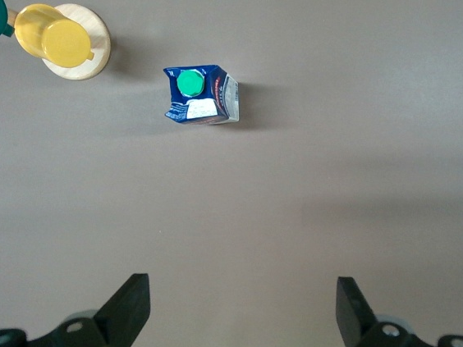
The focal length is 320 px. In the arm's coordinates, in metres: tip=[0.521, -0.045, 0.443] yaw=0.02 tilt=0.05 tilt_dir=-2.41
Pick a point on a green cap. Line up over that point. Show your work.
Green cap: pixel (190, 80)
Where the gripper would land: (267, 177)
Offset right in the picture ≈ -0.086 m
Offset up in the picture ≈ 0.151 m
Picture right, in the arm's axes = (cos(yaw), sin(yaw)) = (cos(0.02), sin(0.02)) = (1.000, 0.020)
Picture up, in the arm's axes = (-sin(yaw), cos(yaw)) = (-0.020, 1.000)
Move = offset right · picture right + offset up · picture up = -0.086 · (1.000, 0.020) + 0.151 · (-0.020, 1.000) = (-0.089, 0.149) m
Target = tip + move = (0.521, -0.045) + (-0.089, 0.149) = (0.432, 0.104) m
Length of the move = √((-0.089)² + 0.149²) = 0.174 m
Lined up already (within 0.02 m)? 0.174 ≥ 0.02, so no
